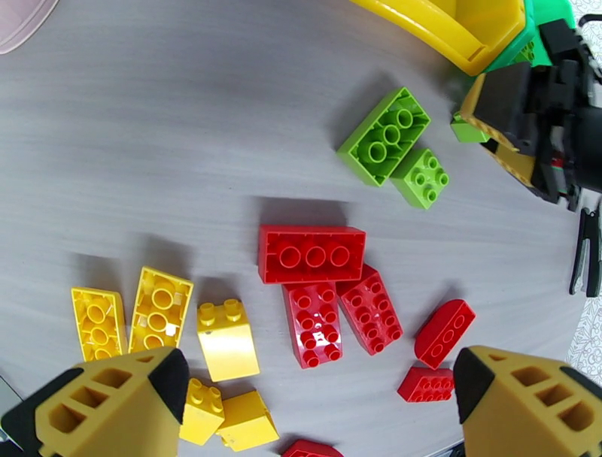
Operator: Is 220 mm more than the distance from the fingertips to the light green lego located at [421, 178]? Reply YES or NO.
Robot: YES
Operator: Is 680 mm more than the distance from the fingertips to the yellow bin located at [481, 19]? Reply YES or NO.
Robot: YES
